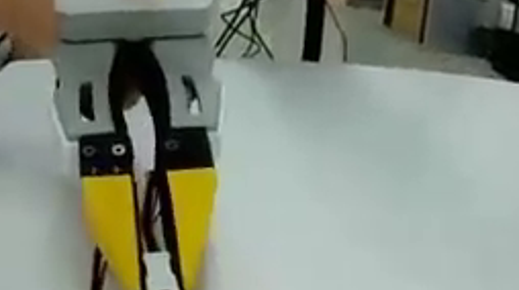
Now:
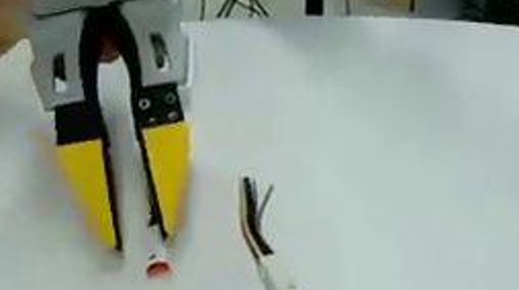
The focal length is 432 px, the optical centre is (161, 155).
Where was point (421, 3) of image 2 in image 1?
[431, 35]
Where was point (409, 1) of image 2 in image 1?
[419, 32]
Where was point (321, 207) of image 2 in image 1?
out of view
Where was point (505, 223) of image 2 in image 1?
out of view
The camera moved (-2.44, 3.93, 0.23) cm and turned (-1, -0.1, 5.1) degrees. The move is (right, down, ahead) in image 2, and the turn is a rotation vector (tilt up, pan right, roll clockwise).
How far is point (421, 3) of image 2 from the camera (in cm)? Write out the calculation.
Same point in image 1: (431, 35)
Lens distortion: too large to triangulate
Depth by eye ≈ 415.8 cm
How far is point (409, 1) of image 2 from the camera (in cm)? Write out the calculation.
Same point in image 1: (419, 32)
Lens distortion: too large to triangulate
Depth by eye ≈ 424.5 cm
